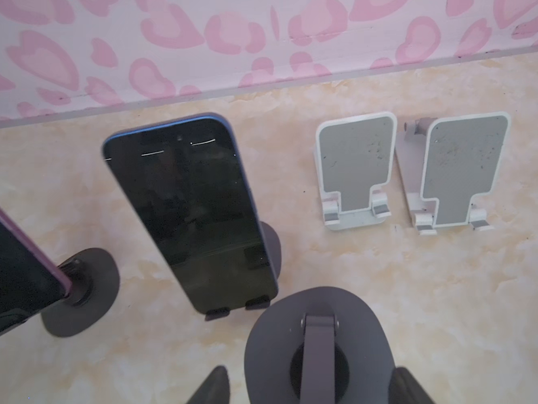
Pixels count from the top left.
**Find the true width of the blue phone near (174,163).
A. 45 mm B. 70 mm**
B.

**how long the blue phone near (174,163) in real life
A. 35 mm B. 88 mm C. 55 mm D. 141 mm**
D.

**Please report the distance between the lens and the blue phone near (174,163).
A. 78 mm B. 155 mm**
B.

